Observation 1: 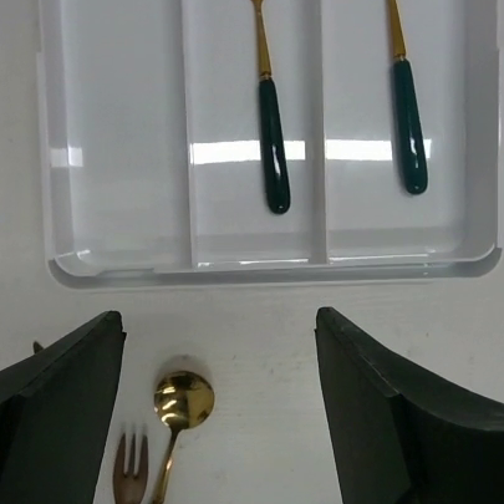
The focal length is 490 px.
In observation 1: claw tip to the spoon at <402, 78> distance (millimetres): 236
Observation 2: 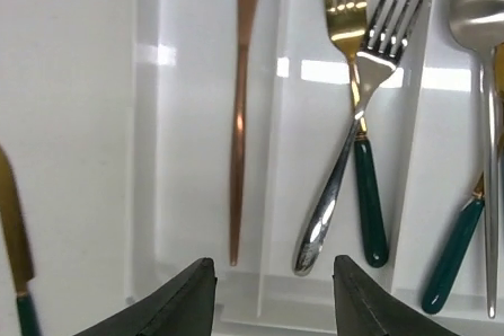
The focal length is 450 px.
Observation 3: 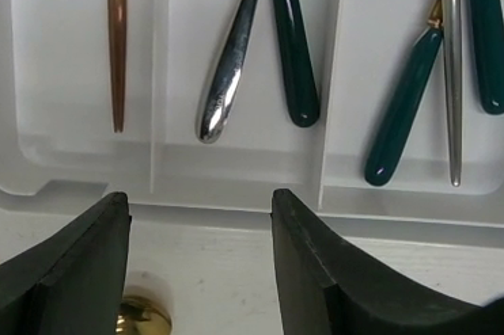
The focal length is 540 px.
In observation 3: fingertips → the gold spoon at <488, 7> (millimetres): 178
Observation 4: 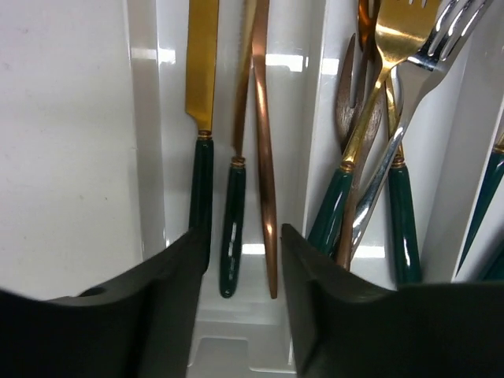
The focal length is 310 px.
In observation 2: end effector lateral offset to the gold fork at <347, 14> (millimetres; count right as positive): 40
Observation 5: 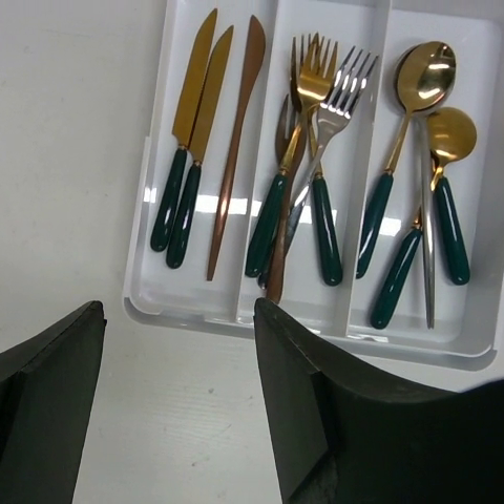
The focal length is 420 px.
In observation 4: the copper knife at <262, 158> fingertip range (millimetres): 43
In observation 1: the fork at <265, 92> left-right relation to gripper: right
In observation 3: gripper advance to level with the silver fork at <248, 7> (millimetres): 129
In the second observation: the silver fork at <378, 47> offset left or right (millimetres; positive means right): 59
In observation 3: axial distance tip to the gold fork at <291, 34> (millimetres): 119
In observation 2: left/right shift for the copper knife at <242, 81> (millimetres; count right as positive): -23
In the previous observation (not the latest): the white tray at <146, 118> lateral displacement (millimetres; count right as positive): -54
